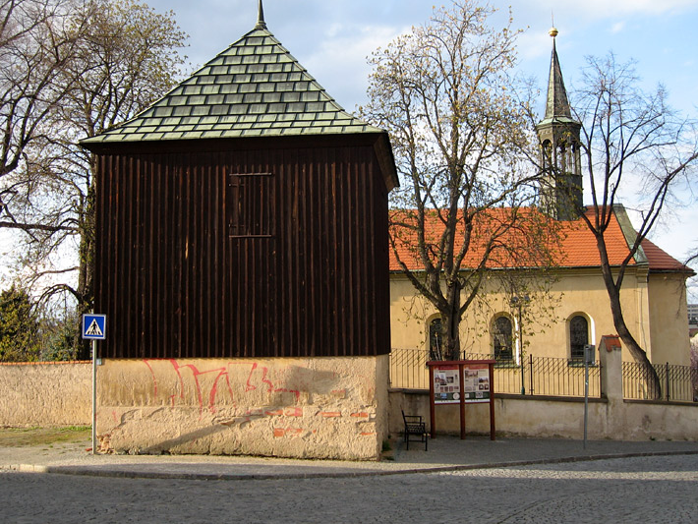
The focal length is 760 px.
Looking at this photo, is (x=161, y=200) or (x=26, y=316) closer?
(x=161, y=200)

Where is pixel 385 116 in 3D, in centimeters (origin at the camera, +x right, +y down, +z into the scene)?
(108, -425, 2216)

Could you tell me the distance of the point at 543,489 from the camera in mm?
12485

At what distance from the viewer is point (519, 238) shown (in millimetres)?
22924

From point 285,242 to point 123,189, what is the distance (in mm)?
3568

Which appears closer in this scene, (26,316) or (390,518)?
(390,518)

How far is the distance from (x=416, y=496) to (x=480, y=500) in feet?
3.12

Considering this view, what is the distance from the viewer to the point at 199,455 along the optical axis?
49.0 ft

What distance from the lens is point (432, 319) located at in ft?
109

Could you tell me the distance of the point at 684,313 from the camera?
32.8 metres

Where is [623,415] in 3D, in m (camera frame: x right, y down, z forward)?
(7.33, 4.09, 20.48)

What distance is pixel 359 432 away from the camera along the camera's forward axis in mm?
14788

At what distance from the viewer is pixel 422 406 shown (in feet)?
64.5

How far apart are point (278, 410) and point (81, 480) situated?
3.90 m

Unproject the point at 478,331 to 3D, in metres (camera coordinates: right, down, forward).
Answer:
(5.51, 2.97, 32.64)

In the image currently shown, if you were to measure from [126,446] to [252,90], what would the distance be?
7.76 meters

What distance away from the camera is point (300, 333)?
15072 millimetres

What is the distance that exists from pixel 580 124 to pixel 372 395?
15.8 m

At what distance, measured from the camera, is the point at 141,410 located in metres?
15.1

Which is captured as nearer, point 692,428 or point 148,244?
point 148,244

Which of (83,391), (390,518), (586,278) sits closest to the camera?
(390,518)

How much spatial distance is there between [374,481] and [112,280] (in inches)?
261

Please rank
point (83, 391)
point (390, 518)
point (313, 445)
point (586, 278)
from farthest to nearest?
point (586, 278)
point (83, 391)
point (313, 445)
point (390, 518)
